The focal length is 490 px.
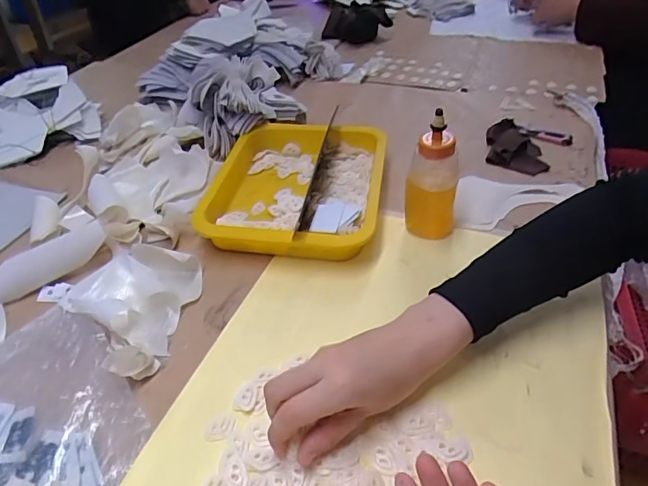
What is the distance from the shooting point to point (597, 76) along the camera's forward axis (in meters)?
0.91

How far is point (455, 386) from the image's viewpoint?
399mm

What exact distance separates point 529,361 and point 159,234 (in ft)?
1.28

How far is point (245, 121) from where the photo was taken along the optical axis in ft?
2.10

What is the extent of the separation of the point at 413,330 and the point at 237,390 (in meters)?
0.15

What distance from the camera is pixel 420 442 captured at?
1.191ft

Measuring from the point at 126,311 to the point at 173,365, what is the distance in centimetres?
6.3

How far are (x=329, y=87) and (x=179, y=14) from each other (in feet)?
2.95

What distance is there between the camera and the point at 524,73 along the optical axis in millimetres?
917

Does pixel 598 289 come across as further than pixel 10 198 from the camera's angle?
No

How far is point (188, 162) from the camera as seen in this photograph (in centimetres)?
62.1

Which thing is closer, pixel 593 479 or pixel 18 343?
pixel 593 479

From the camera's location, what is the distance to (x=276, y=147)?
0.67 metres

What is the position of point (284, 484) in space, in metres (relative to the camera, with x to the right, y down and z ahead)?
(-0.028, 0.166, 0.331)

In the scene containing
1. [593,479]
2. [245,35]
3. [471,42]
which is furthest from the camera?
[471,42]

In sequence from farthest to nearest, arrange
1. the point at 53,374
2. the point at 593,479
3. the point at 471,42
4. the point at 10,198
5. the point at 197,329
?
the point at 471,42 → the point at 10,198 → the point at 197,329 → the point at 53,374 → the point at 593,479

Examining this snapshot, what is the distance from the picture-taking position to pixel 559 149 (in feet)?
2.19

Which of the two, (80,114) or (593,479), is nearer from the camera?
(593,479)

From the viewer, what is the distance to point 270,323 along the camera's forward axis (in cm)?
44.5

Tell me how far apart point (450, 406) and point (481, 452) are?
0.04 m

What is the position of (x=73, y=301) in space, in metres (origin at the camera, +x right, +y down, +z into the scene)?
(-0.225, 0.052, 0.419)

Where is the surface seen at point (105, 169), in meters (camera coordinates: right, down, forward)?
(-0.305, -0.103, 0.656)

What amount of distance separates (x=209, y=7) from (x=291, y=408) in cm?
137.9
